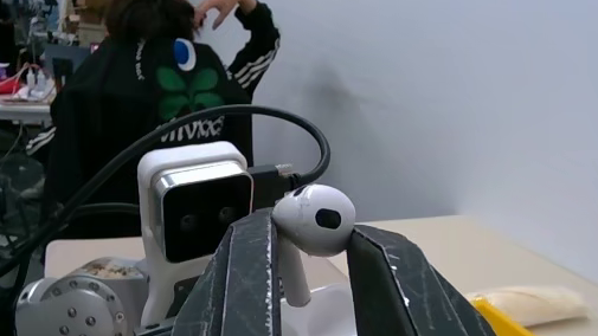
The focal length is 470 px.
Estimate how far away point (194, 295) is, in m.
0.069
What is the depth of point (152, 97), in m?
0.937
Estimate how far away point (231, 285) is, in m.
0.069
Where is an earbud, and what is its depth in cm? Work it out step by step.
Pixel: (314, 215)
Opposite edges: (293, 193), (346, 247)
Size in the image = sqrt((346 - 293)^2 + (247 - 193)^2) = 76 px
Real size ≈ 1.7 cm
Distance = focal length * real size / size in the image = 470 * 1.7 / 76 = 10.5 cm
